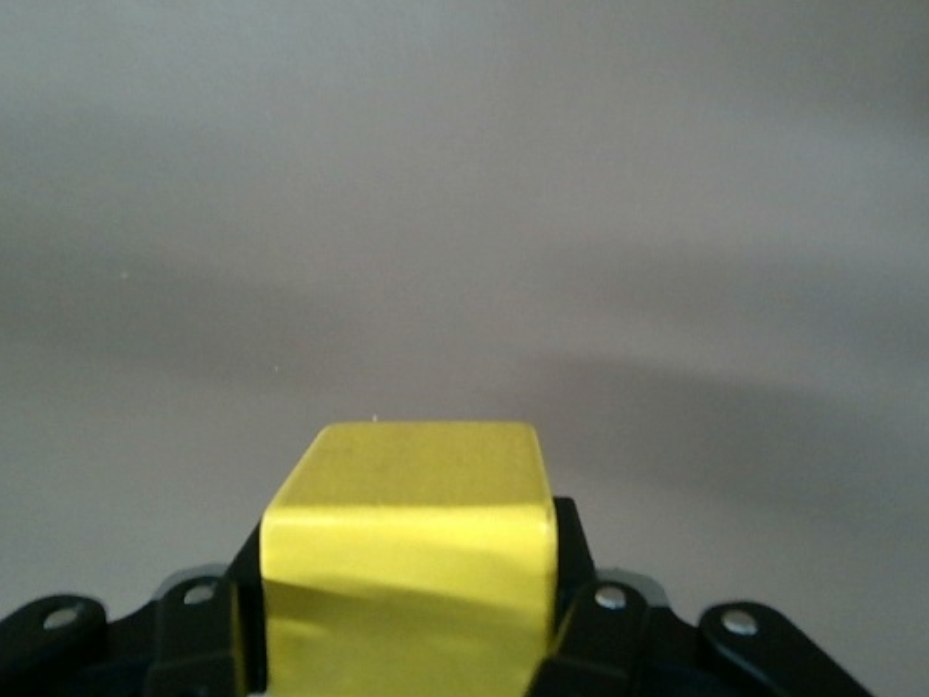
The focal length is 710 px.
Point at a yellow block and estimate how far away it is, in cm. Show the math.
Pixel: (407, 539)
Edges: (261, 567), (553, 567)
Span in pixels = 553 - 261 = 292 px
True span ~ 4.9 cm
Distance from the camera = focal length * true span / span in pixels = 710 * 4.9 / 292 = 11.9 cm
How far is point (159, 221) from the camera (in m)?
0.347
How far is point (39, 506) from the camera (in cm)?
39.3
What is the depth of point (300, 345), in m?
0.355
